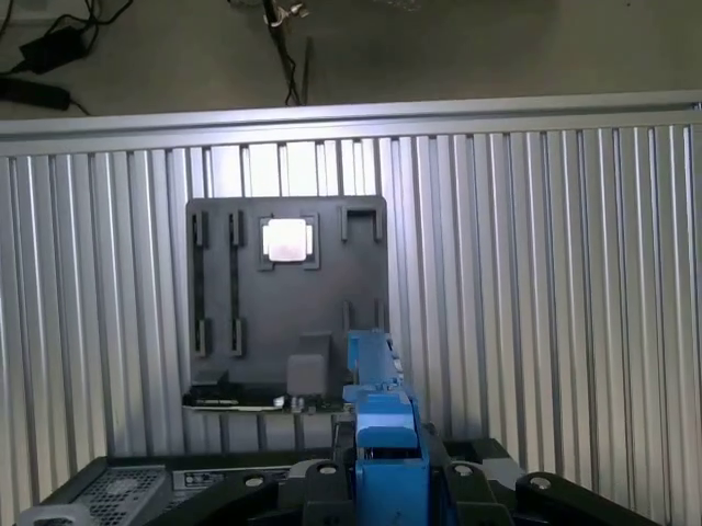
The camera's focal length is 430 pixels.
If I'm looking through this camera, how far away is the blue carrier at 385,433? about 4.8 in
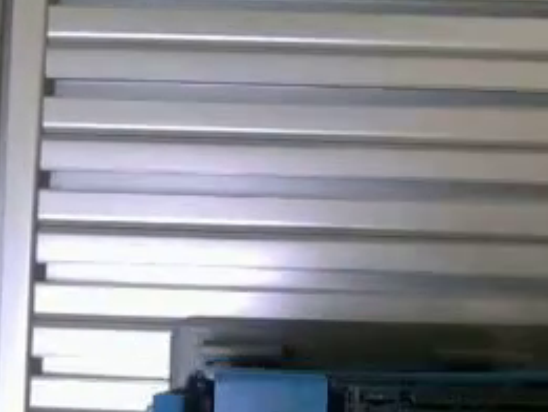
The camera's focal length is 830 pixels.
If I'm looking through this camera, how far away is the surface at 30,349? about 13.7 in
